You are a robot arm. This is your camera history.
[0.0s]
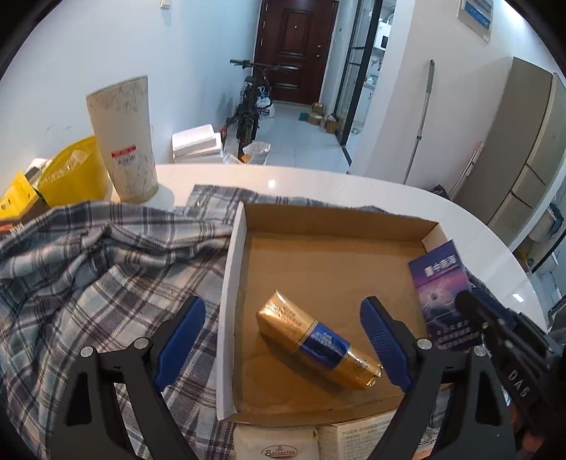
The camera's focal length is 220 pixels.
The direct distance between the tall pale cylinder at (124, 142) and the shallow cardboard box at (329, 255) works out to 0.269 m.
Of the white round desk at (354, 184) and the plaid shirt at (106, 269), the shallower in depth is the plaid shirt.
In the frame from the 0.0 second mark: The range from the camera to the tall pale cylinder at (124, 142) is 0.184 m.
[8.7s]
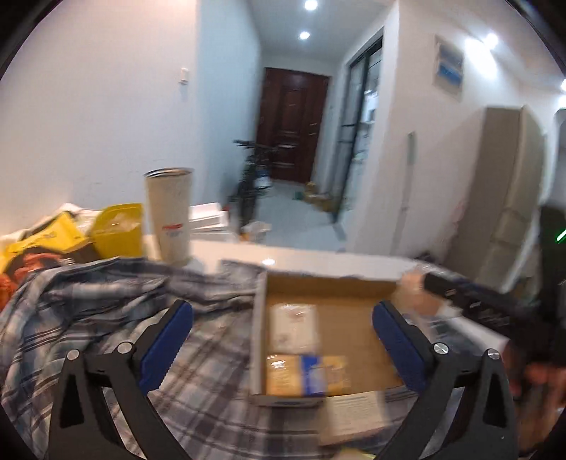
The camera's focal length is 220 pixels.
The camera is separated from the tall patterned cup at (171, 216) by 0.314 m.
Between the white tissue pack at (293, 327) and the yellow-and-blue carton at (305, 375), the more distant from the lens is the white tissue pack.
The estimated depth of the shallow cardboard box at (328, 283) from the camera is 0.327 m.
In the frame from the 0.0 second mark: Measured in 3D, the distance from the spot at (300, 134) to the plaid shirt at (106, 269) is 2.569 m.
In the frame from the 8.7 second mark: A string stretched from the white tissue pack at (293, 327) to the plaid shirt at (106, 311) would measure 0.250 m.
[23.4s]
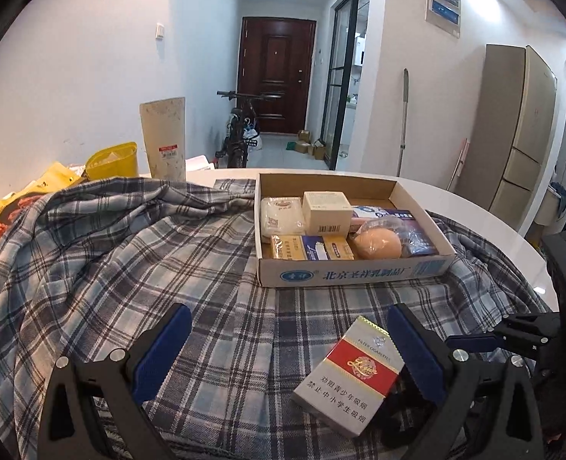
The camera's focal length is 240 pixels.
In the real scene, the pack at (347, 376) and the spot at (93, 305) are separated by 0.235 m, point to point.
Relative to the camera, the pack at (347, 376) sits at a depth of 0.135 m.
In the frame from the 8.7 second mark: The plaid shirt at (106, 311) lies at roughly 0.201 m from the camera.
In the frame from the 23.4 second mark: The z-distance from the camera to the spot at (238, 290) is 0.217 m.
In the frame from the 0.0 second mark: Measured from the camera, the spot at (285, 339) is 0.127 m away.
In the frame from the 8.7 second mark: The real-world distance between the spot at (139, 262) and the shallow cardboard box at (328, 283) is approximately 0.292 m.
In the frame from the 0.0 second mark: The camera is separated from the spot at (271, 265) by 0.209 m.
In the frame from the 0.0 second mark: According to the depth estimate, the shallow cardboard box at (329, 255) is 0.224 m from the camera.
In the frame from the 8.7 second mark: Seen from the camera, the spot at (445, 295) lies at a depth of 0.150 m.
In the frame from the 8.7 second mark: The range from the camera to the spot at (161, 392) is 0.165 m.
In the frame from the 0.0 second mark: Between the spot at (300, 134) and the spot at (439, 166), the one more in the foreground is the spot at (439, 166).
